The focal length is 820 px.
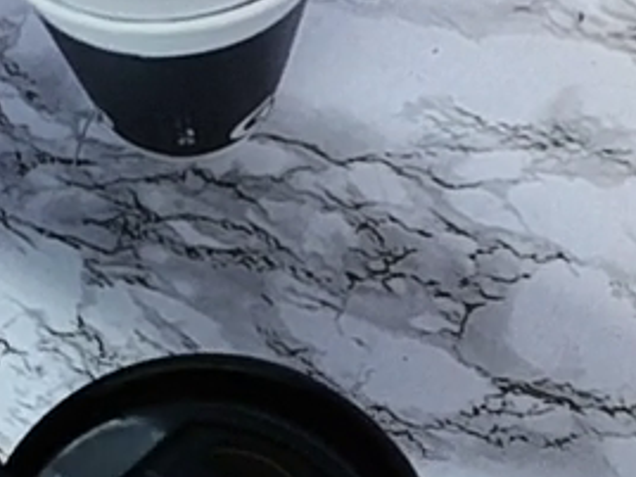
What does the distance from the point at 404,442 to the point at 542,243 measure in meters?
0.086

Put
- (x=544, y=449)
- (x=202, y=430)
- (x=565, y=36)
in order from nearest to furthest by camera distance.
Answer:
1. (x=202, y=430)
2. (x=544, y=449)
3. (x=565, y=36)

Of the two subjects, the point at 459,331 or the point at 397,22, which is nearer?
the point at 459,331

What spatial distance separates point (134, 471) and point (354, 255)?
0.512 ft

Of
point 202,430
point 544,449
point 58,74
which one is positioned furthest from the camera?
point 58,74

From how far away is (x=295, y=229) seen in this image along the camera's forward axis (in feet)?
0.911

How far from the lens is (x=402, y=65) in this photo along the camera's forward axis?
30.0 centimetres

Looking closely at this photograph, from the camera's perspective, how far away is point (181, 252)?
0.271 metres

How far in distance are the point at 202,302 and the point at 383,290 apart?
6.0 centimetres

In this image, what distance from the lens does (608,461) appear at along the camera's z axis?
0.265 meters

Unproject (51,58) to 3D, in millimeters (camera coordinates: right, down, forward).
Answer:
(-98, -68, 288)

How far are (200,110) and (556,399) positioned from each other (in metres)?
0.152

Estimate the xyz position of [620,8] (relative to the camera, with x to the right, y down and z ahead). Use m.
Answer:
(0.128, -0.096, 0.319)

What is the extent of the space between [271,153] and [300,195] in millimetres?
18

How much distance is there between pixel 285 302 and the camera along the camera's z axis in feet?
0.886

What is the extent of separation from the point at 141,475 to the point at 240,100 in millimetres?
132

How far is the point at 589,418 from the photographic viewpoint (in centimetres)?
26.8

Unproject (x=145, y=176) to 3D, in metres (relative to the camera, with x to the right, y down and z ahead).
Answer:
(-0.059, -0.022, 0.278)

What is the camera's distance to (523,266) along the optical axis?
28.2 cm

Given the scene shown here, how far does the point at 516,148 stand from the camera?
0.295m

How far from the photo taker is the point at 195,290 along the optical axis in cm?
26.8

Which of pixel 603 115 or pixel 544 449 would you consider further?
pixel 603 115
